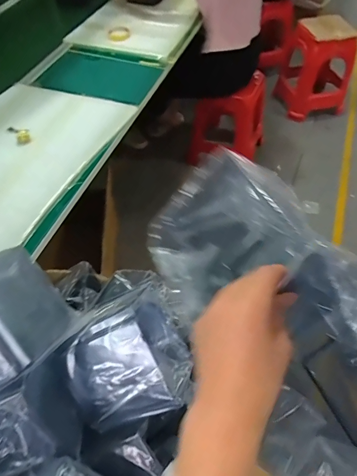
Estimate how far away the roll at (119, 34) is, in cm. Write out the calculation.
Edge pixels: (108, 34), (130, 34)
Physical size ≈ 8.6 cm
Size in the image = 130 − 108 = 22 px
Focal length ≈ 360 px
Distance from the camera = focal length × physical size ÷ size in the image = 360 × 8.6 ÷ 22 = 140.7 cm
